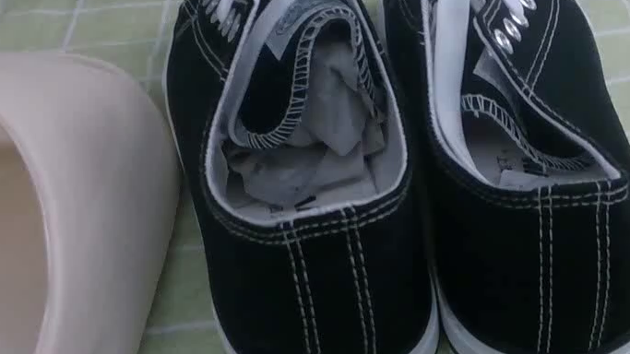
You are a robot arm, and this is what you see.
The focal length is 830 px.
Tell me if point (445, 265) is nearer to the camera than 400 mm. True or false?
true
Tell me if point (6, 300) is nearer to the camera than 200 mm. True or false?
false
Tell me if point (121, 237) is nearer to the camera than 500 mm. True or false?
true
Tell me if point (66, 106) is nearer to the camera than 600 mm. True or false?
true
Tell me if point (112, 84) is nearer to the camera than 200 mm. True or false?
false
